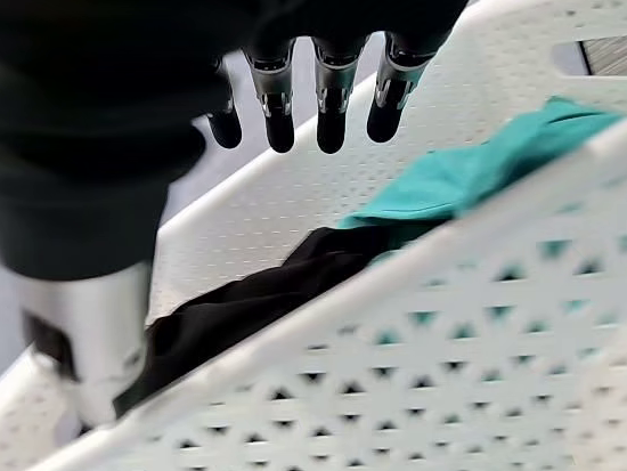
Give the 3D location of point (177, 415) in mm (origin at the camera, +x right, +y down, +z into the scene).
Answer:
(-37, 49, 96)

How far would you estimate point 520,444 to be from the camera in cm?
10.8

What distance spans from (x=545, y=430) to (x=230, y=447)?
0.298 feet

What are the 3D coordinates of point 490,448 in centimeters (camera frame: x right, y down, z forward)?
(5.3, 6.3, 10.9)

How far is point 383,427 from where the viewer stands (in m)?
0.10

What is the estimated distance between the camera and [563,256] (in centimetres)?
7.2

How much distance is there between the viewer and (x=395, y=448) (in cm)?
10.7

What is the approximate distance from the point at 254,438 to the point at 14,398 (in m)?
0.14

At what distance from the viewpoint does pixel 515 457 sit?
111 millimetres

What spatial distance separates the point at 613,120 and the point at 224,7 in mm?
92

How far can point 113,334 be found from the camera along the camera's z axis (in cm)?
7.5

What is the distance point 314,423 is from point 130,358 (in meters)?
0.05

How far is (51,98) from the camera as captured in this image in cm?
4.6

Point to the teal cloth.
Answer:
[465,177]

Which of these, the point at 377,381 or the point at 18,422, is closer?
the point at 377,381

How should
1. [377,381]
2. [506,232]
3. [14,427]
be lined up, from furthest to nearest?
1. [14,427]
2. [377,381]
3. [506,232]

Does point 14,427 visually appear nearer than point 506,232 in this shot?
No

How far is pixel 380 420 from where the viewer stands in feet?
0.33
